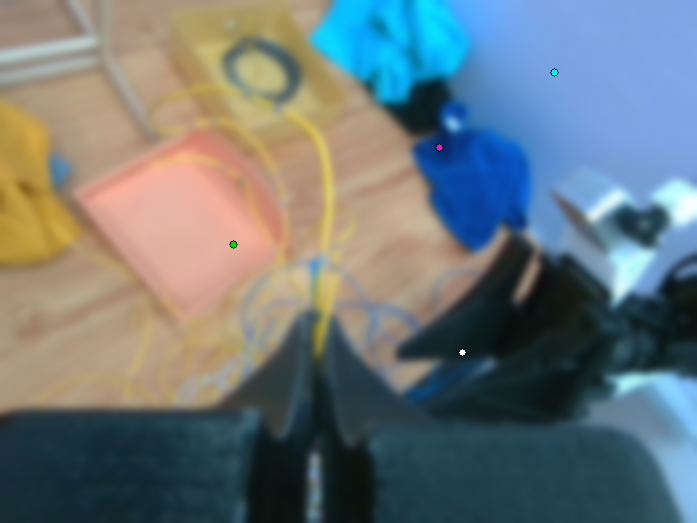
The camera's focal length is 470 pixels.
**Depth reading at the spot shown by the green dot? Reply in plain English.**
Around 57.2cm.

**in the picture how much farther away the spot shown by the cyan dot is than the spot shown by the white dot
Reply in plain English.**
Roughly 36.9cm farther from the camera.

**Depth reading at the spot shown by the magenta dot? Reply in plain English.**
Its depth is about 76.9cm.

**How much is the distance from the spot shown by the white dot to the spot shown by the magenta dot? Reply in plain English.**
49.0cm

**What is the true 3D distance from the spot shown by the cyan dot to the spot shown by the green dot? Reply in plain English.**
Best guess: 54.0cm.

